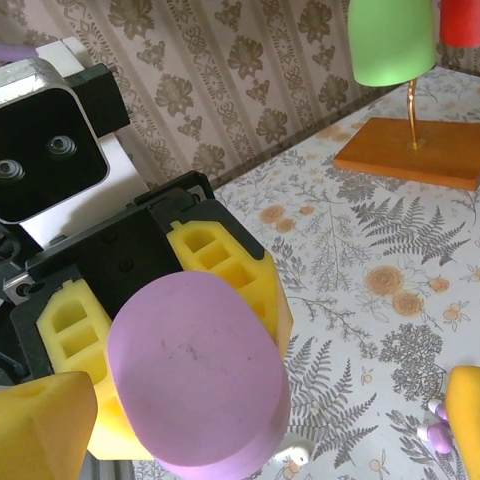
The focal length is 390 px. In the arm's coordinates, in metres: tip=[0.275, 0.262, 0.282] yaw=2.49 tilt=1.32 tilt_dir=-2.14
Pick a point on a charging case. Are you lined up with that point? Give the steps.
Charging case: at (199, 376)
Where the gripper would land if lowered vertically: (270, 388)
Gap right in the image: about -0.015 m
Gap up in the image: about 0.002 m
Image right, in the arm's axes = (cos(yaw), sin(yaw)) = (cos(2.49), sin(2.49)) = (-0.795, 0.606)
Image up, in the arm's axes = (-sin(yaw), cos(yaw)) = (-0.606, -0.795)
Move = gap right * image right + gap up * image up = -0.015 * (-0.795, 0.606) + 0.002 * (-0.606, -0.795) = (0.011, -0.011) m
New position = tip + move = (0.275, 0.262) + (0.011, -0.011) = (0.286, 0.251) m
Distance to move = sqrt(0.011^2 + (-0.011)^2) = 0.016 m
Lined up (within 0.02 m)? 0.016 < 0.02, so yes
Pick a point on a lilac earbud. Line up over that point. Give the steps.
Lilac earbud: at (435, 433)
Where the gripper would land if lowered vertically: (270, 388)
Gap right in the image: about 0.051 m
Gap up in the image: about 0.082 m (measured parallel to the ground, though from here the point appears below the landing spot)
Image right, in the arm's axes = (cos(yaw), sin(yaw)) = (cos(2.49), sin(2.49)) = (-0.795, 0.606)
Image up, in the arm's axes = (-sin(yaw), cos(yaw)) = (-0.606, -0.795)
Move = gap right * image right + gap up * image up = 0.051 * (-0.795, 0.606) + 0.082 * (-0.606, -0.795) = (-0.090, -0.034) m
New position = tip + move = (0.275, 0.262) + (-0.090, -0.034) = (0.185, 0.228) m
Distance to move = sqrt((-0.090)^2 + (-0.034)^2) = 0.096 m
Already lined up (within 0.02 m)? 0.096 >= 0.02, so no
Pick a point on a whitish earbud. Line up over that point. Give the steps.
Whitish earbud: at (291, 456)
Where the gripper would land if lowered vertically: (270, 388)
Gap right in the image: about -0.068 m (measured parallel to the ground, though from here the point appears right of the landing spot)
Gap up in the image: about 0.084 m (measured parallel to the ground, though from here the point appears below the landing spot)
Image right, in the arm's axes = (cos(yaw), sin(yaw)) = (cos(2.49), sin(2.49)) = (-0.795, 0.606)
Image up, in the arm's axes = (-sin(yaw), cos(yaw)) = (-0.606, -0.795)
Move = gap right * image right + gap up * image up = -0.068 * (-0.795, 0.606) + 0.084 * (-0.606, -0.795) = (0.003, -0.108) m
New position = tip + move = (0.275, 0.262) + (0.003, -0.108) = (0.278, 0.154) m
Distance to move = sqrt(0.003^2 + (-0.108)^2) = 0.108 m
Already lined up (within 0.02 m)? 0.108 >= 0.02, so no
